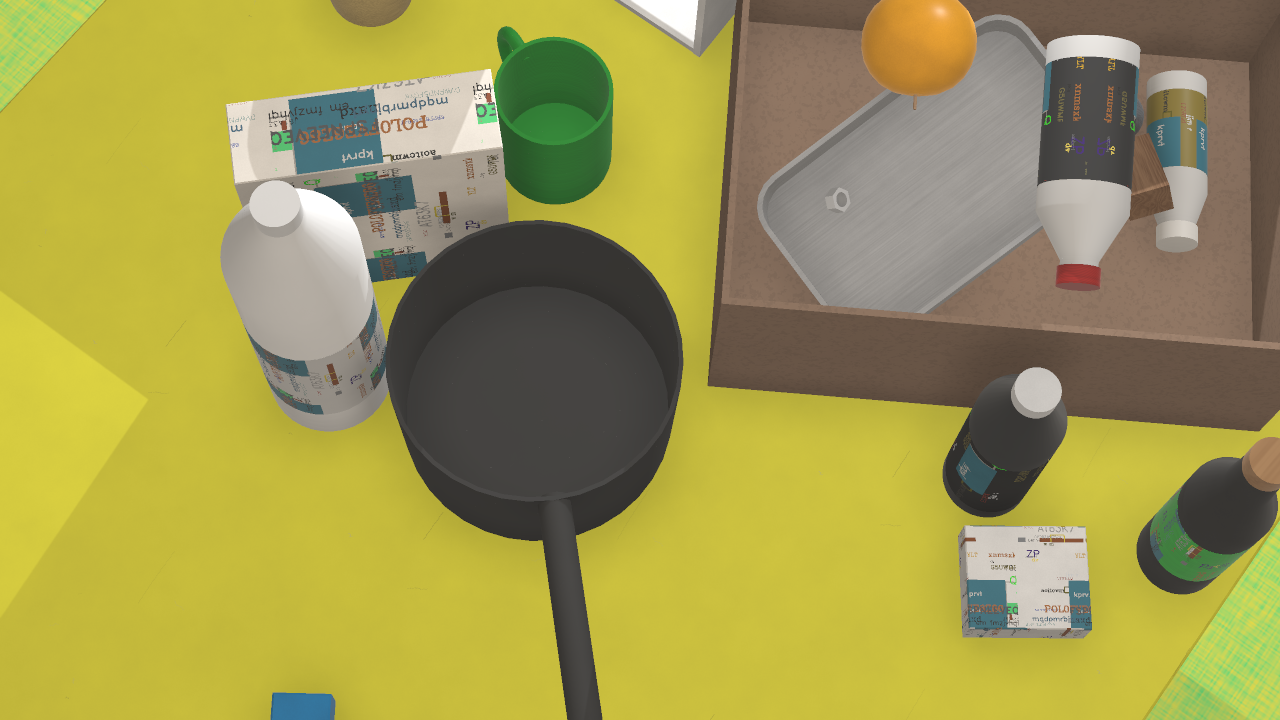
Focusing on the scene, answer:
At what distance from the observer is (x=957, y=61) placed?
1516mm

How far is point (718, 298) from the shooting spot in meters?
1.522

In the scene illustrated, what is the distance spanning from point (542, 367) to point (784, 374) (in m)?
0.176

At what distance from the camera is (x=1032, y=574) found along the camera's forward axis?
5.056 feet

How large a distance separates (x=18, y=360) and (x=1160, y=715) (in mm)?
1222

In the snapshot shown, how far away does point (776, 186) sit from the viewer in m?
1.616

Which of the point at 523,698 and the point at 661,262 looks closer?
the point at 523,698

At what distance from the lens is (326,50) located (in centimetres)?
169.3

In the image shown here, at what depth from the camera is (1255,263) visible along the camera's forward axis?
1.640 m

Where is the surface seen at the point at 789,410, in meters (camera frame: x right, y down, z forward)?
(0.108, 0.036, 1.608)

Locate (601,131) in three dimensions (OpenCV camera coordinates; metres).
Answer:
(-0.027, -0.162, 1.576)

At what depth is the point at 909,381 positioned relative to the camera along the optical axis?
1.568 metres

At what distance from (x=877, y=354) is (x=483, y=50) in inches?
15.93

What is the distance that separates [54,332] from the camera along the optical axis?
1614 mm

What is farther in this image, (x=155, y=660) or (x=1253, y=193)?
(x=1253, y=193)

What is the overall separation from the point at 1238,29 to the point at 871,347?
1.321ft
